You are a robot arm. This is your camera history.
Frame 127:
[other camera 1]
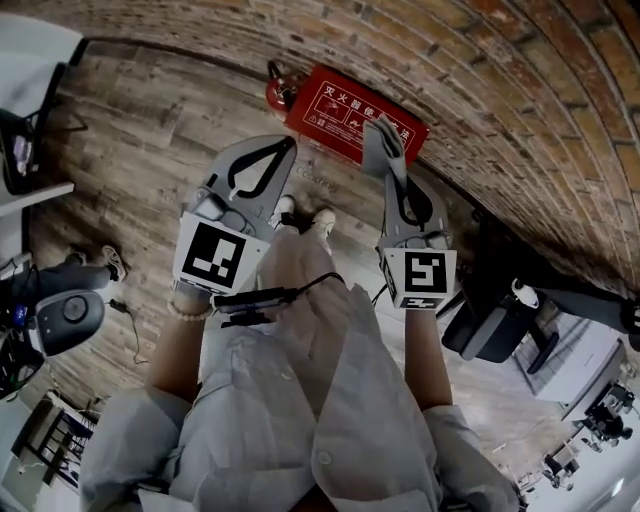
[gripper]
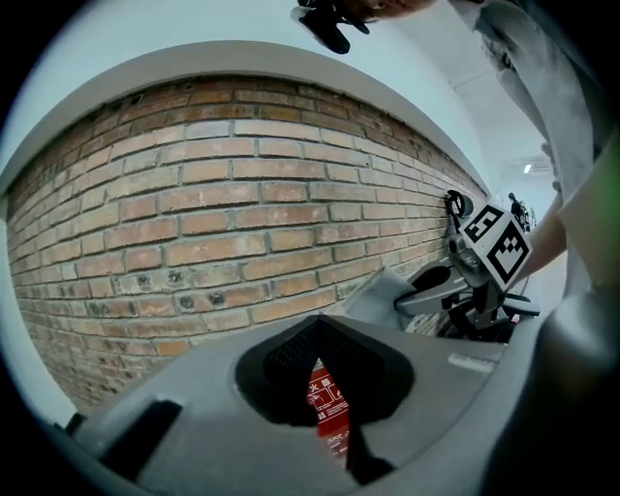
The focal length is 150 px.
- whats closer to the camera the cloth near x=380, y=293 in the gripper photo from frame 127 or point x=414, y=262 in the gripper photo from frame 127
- the cloth near x=380, y=293 in the gripper photo from frame 127
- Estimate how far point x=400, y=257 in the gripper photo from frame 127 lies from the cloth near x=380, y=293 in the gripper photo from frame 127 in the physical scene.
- approx. 41.4 cm
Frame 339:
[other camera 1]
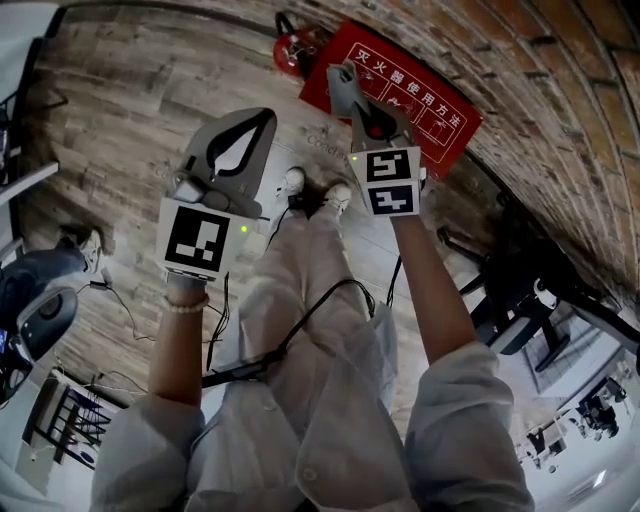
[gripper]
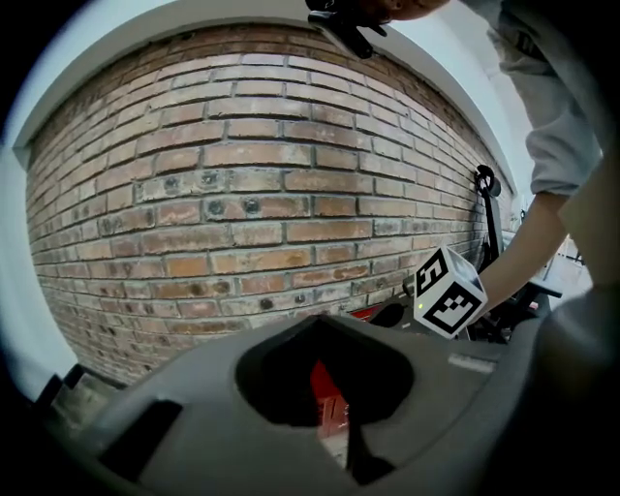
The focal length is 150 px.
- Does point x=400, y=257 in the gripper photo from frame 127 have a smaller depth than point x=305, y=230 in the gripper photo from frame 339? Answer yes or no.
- no
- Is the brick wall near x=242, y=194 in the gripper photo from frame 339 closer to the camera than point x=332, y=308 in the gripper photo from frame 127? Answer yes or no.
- yes
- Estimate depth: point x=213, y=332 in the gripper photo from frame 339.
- approx. 32.1 cm
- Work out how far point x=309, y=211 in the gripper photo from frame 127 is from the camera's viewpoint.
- approx. 36.9 cm
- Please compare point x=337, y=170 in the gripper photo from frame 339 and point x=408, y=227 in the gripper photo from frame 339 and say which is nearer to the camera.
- point x=337, y=170 in the gripper photo from frame 339
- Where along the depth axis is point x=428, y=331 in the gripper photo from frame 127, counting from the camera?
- approx. 72.0 cm
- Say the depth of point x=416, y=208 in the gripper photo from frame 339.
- approx. 42.9 cm
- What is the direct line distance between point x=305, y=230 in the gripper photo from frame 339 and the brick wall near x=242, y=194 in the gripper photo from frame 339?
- approx. 16.0 cm
